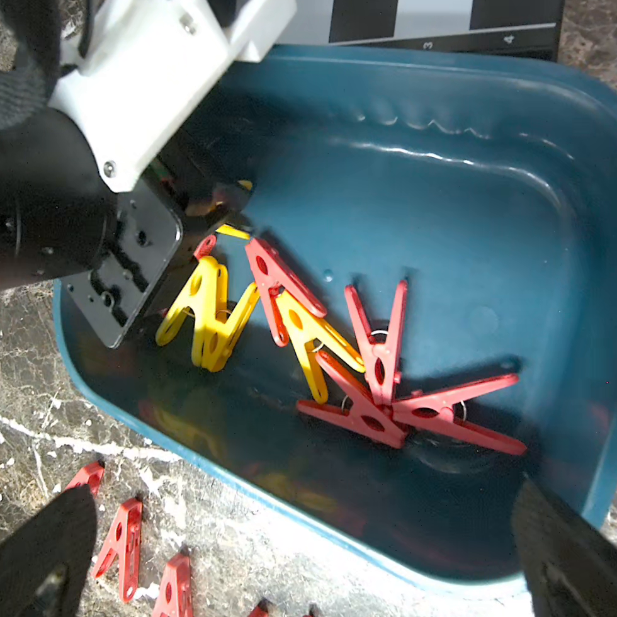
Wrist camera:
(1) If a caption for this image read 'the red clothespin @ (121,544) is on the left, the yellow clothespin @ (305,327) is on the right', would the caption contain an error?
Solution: No.
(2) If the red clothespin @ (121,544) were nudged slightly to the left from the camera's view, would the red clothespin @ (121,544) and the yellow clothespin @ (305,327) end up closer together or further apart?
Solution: Further apart.
